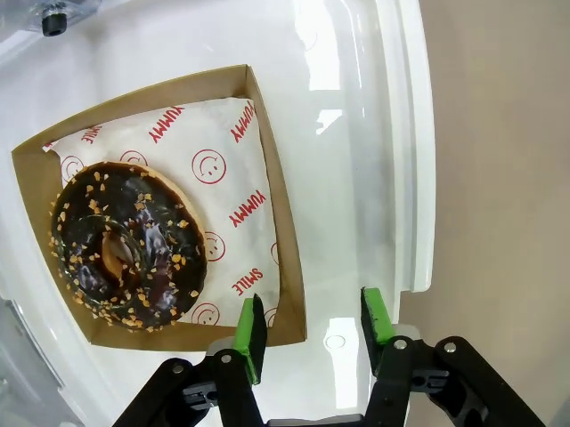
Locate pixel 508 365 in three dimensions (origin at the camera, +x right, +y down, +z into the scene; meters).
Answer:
(0.192, 0.126, 0.208)

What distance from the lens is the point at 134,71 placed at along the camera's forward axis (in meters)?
0.137

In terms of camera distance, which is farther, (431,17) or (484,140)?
(484,140)

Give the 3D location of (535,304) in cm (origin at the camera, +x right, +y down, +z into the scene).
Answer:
(19.1, 6.6, 18.5)

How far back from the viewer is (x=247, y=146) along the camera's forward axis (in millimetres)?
149

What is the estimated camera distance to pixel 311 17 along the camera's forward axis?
12.5 cm

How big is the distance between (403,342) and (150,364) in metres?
0.197

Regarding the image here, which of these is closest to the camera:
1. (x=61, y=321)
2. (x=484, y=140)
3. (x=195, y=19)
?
(x=195, y=19)

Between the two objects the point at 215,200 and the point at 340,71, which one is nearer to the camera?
the point at 340,71

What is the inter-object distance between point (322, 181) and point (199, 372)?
0.102 meters

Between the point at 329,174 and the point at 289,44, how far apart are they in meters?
0.064

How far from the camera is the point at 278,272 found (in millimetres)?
173

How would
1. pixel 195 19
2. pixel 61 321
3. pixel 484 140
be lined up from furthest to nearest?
pixel 61 321
pixel 484 140
pixel 195 19

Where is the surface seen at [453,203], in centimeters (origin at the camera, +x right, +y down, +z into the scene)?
(9.5, -0.8, 16.3)

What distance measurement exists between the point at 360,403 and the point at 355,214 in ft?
0.512

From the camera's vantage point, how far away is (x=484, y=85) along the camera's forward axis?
13.9 centimetres

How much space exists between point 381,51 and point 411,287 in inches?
4.40

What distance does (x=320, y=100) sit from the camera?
0.140m

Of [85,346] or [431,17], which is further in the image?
[85,346]

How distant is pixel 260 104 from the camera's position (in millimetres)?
136

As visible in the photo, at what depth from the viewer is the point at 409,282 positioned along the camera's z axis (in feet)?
0.496

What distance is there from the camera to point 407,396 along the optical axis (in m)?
0.074

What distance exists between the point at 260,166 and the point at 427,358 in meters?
0.109
